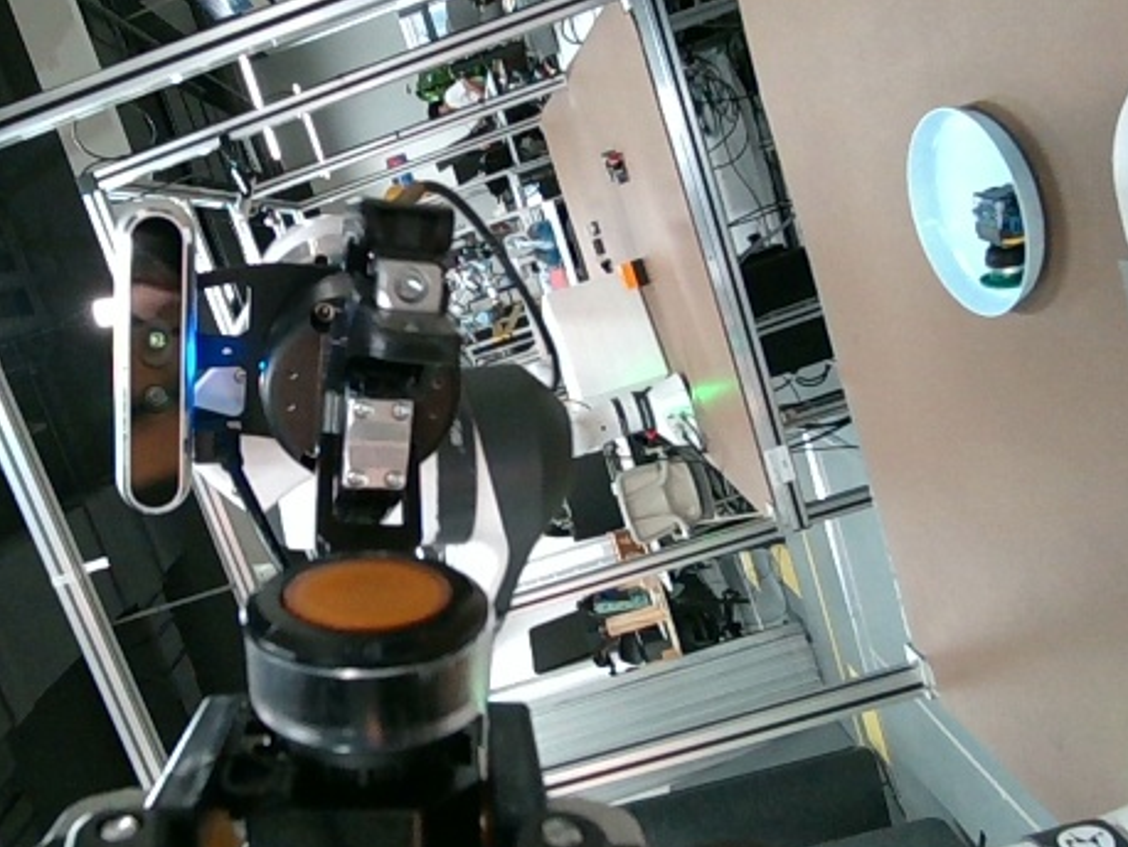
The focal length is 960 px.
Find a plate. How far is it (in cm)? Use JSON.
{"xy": [966, 173], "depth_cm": 80.0}
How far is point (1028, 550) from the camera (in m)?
0.935
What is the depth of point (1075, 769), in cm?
98.1
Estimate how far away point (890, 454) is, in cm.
124.4
